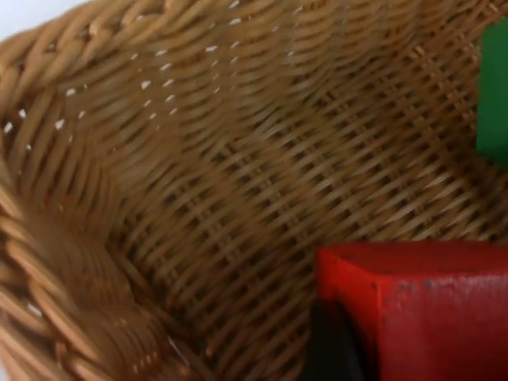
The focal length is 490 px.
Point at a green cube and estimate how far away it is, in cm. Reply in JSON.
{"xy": [494, 90], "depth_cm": 16.0}
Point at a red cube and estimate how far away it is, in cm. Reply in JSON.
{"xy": [421, 305], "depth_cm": 9.8}
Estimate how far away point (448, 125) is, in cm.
20.0
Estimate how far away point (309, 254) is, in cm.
16.7
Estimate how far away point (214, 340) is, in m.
0.15
